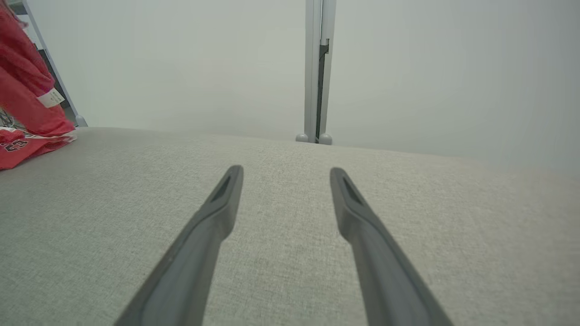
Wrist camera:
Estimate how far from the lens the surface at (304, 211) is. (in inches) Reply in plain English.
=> The distance between the lens and the surface at (304, 211) is 8.9 inches.
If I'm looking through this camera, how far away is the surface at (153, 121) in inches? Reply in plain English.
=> The scene depth at the surface at (153, 121) is 32.3 inches.
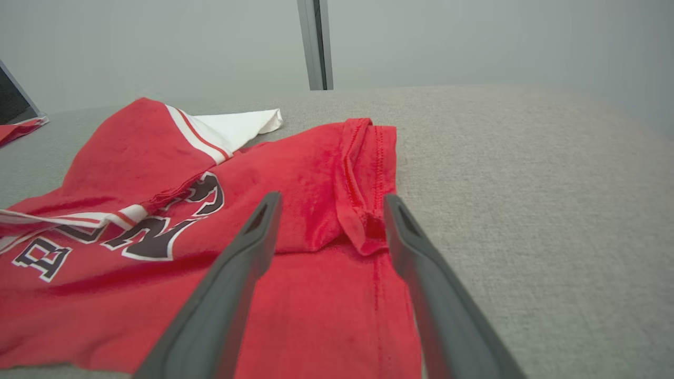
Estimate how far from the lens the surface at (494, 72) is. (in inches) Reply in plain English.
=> The distance between the lens and the surface at (494, 72) is 24.5 inches.
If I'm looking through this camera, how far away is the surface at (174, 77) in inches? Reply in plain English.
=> The scene depth at the surface at (174, 77) is 28.1 inches.
